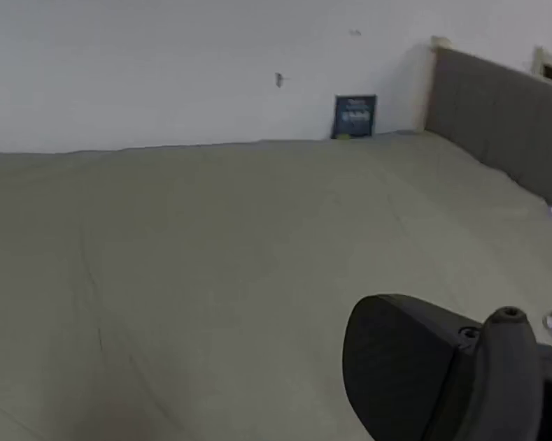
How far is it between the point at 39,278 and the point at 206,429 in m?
0.364

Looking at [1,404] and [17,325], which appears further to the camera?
[17,325]

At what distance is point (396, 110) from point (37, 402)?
4.660 feet

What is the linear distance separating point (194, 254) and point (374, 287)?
326 millimetres

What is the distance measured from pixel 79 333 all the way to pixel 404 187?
82.3 centimetres

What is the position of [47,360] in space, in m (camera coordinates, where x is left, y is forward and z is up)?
(0.282, 0.464, -0.207)

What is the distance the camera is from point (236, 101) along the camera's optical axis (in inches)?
47.32

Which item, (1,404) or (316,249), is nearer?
(1,404)

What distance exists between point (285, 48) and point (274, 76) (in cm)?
9.4

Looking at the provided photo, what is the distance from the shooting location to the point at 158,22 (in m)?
0.979

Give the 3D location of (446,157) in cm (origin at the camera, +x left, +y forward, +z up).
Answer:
(-54.1, 120.5, 15.7)

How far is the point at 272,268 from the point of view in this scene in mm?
720

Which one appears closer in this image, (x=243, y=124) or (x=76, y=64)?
(x=76, y=64)

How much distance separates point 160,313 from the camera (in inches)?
23.06

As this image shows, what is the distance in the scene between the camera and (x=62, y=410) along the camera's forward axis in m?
0.416

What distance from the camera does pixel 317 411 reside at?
500 mm

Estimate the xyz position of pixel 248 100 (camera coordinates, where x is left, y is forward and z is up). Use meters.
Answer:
(0.080, 1.215, 0.372)

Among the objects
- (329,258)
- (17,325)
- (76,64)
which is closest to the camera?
(17,325)

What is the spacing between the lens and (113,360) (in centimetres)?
49.6

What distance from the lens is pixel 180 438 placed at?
1.420 feet

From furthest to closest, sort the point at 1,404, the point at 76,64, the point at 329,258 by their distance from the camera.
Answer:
the point at 76,64 → the point at 329,258 → the point at 1,404

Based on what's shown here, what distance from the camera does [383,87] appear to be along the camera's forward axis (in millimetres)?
1385

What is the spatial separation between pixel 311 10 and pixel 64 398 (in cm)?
118.0
